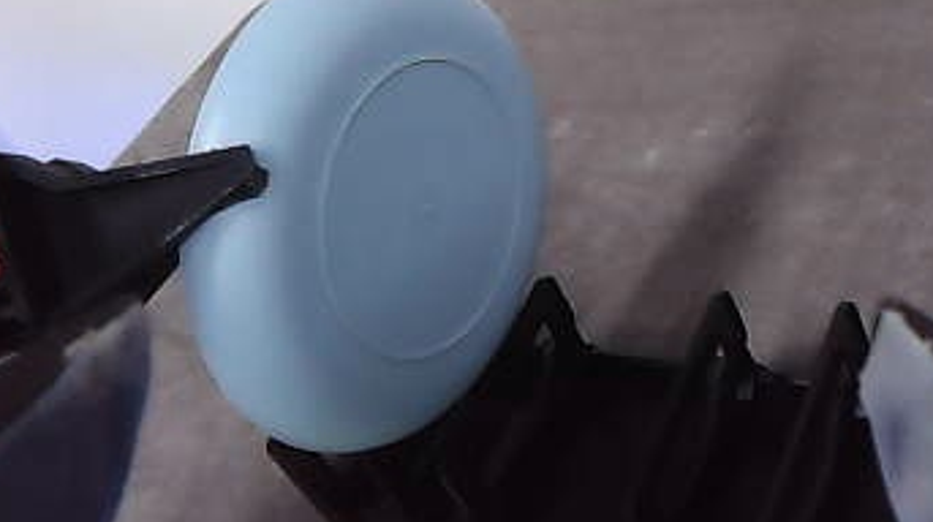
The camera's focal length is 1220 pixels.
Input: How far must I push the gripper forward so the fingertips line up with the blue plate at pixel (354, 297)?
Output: 25.5 cm.
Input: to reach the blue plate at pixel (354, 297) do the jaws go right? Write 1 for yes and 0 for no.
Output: 0
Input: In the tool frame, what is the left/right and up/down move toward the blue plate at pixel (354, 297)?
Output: Left 5.3 cm, down 14.8 cm.
